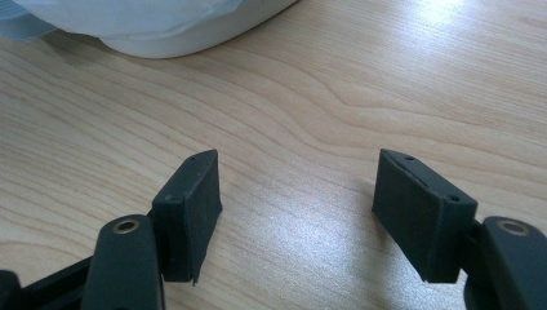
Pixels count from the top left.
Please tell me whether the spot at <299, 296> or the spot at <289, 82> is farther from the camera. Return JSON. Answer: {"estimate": "spot at <289, 82>"}
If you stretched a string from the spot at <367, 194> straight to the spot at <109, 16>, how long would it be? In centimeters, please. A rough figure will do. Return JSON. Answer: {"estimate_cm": 12}
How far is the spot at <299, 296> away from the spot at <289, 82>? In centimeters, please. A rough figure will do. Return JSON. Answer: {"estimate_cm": 9}
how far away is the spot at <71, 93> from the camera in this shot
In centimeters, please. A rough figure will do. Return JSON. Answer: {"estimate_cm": 14}
